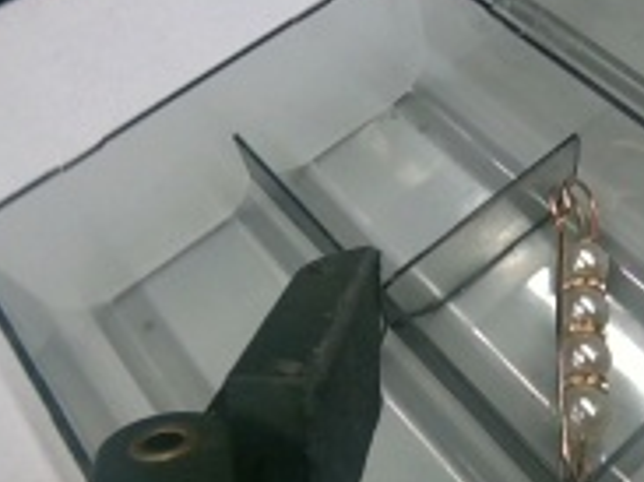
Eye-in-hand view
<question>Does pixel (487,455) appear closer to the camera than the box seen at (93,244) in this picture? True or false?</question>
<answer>True</answer>
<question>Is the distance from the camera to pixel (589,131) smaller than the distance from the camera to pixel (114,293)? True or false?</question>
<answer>True</answer>
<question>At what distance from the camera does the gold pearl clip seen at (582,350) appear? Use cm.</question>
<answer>16.5</answer>
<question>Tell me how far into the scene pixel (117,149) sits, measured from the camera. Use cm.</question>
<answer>18.0</answer>
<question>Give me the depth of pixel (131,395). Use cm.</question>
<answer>19.6</answer>
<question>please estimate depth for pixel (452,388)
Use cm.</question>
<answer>16.7</answer>
